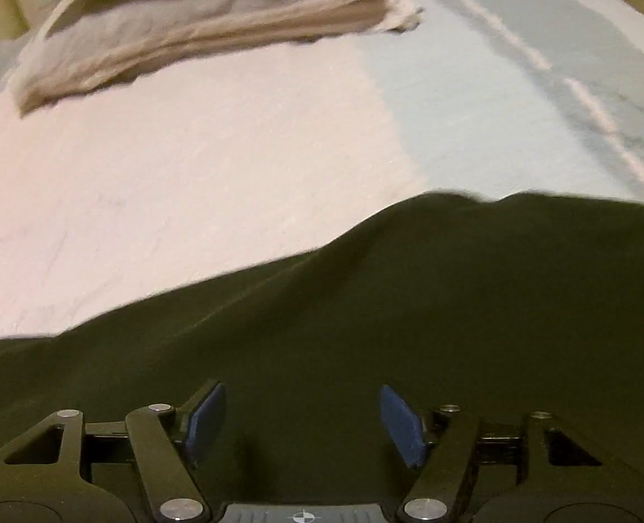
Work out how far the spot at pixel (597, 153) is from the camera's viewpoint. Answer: Approximately 0.349m.
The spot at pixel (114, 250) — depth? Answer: Approximately 0.342m.
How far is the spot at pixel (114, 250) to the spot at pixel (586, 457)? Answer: Approximately 0.370m.
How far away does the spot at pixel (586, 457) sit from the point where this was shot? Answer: Approximately 0.066m.
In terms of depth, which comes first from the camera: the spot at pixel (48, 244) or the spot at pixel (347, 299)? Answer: The spot at pixel (347, 299).
